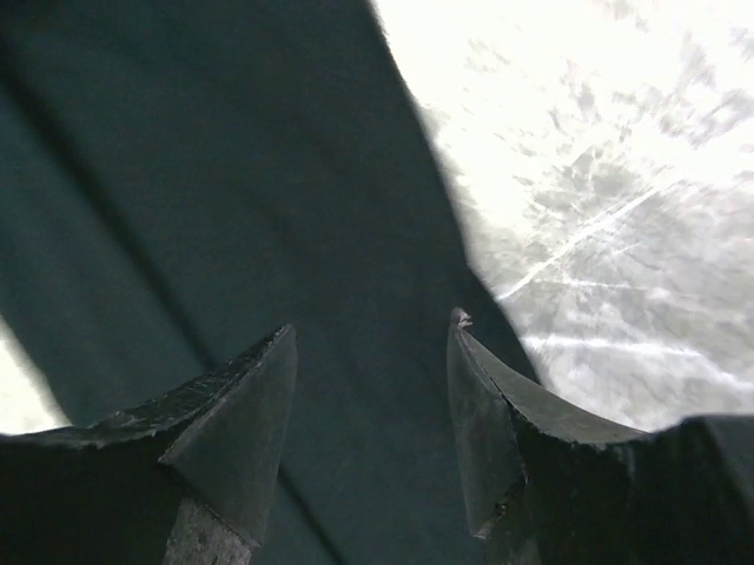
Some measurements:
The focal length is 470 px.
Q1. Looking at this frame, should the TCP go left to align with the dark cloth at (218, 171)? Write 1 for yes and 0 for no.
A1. 1

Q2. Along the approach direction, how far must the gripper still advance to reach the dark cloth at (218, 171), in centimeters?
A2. 11 cm in the pointing direction.

